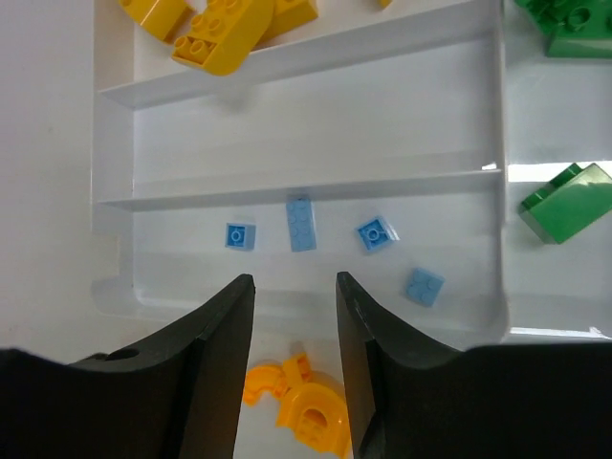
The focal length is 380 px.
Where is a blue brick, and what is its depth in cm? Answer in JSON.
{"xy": [300, 219], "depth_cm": 23.4}
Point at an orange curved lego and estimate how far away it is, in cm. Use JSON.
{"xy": [269, 378], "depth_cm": 24.1}
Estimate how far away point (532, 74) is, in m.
0.189
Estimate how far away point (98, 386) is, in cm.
4.4
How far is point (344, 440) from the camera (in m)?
0.221
